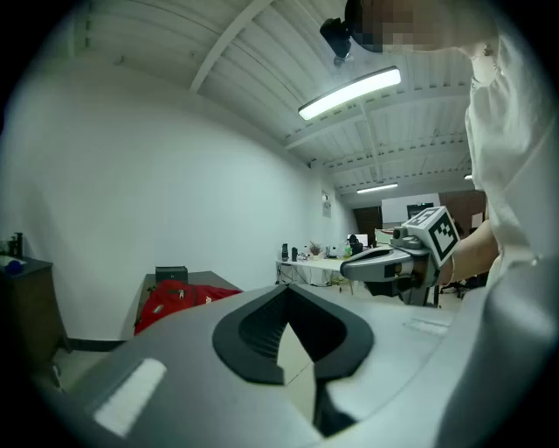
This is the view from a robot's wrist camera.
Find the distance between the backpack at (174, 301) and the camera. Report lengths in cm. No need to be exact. About 35 cm.
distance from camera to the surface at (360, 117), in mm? The depth is 1367 mm.
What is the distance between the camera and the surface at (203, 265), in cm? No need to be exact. I'd estimate 114 cm.
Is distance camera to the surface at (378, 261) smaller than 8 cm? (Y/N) N.
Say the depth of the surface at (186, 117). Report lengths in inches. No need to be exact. The depth is 40 in.
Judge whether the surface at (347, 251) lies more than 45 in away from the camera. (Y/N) Y.
